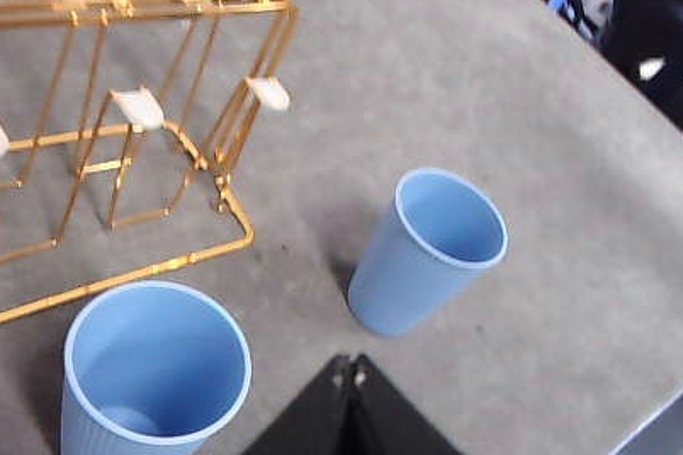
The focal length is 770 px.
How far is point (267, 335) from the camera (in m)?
0.52
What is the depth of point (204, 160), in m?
0.59
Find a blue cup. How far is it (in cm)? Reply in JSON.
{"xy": [157, 355], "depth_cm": 40.6}
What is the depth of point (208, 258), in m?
0.54
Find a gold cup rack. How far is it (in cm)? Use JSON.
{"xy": [184, 4], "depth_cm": 42.4}
